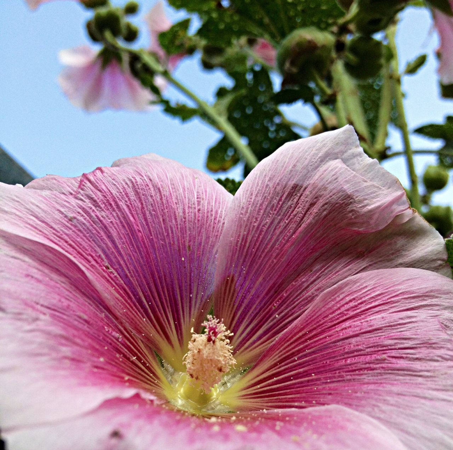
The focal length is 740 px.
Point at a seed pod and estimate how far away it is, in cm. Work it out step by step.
Location: (305, 54)
Edge pixels: (281, 73), (331, 34)
Size in the image = sqrt((331 - 281)^2 + (73 - 34)^2) = 63 px
Physical size ≈ 2.2 cm
Distance = focal length * physical size / size in the image = 740 * 2.2 / 63 = 25.8 cm
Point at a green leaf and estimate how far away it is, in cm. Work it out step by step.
Location: (258, 114)
Edge pixels: (247, 72), (270, 153)
Size in the image = sqrt((270 - 247)^2 + (153 - 72)^2) = 84 px
Physical size ≈ 4.1 cm
Distance = focal length * physical size / size in the image = 740 * 4.1 / 84 = 36.1 cm
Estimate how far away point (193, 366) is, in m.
0.197
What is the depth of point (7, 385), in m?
0.154
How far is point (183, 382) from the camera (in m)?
0.204
